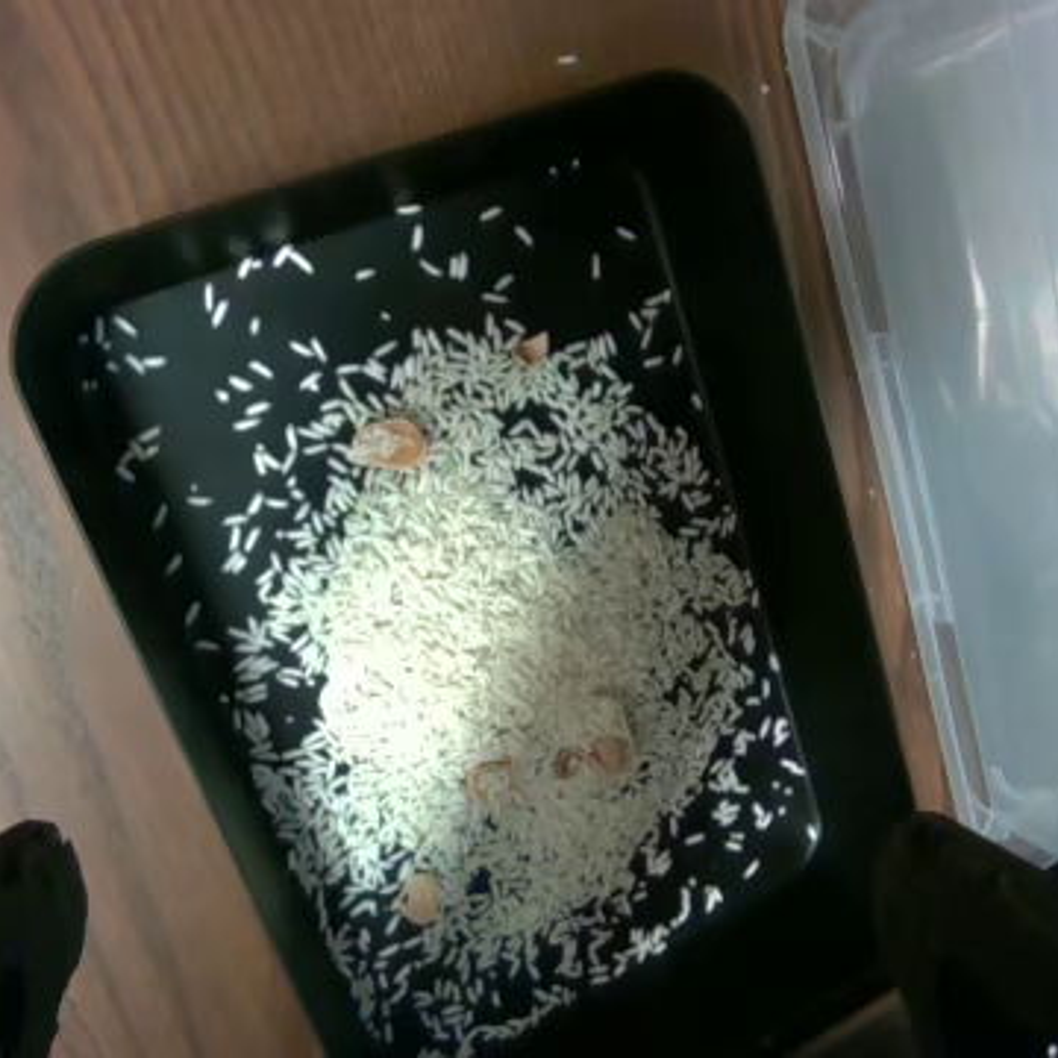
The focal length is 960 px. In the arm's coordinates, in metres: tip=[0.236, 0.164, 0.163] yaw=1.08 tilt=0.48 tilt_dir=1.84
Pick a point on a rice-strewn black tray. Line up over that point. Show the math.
Rice-strewn black tray: pixel (618, 174)
Spot straight below the gripper: (243, 572)
Error right in the image ≈ 0.109 m
Error up in the image ≈ 0.113 m
Image right, in the arm's axes = (cos(yaw), sin(yaw)) = (cos(1.08), sin(1.08)) = (0.471, 0.882)
Image up, in the arm's axes = (-sin(yaw), cos(yaw)) = (-0.882, 0.471)
Move = error right × image right + error up × image up = 0.109 × (0.471, 0.882) + 0.113 × (-0.882, 0.471) = (-0.048, 0.149) m
Target = tip + move = (0.236, 0.164) + (-0.048, 0.149) = (0.188, 0.313) m
Length of the move = √((-0.048)² + 0.149²) = 0.157 m
Lined up before moving (within 0.02 m)? 0.157 ≥ 0.02, so no
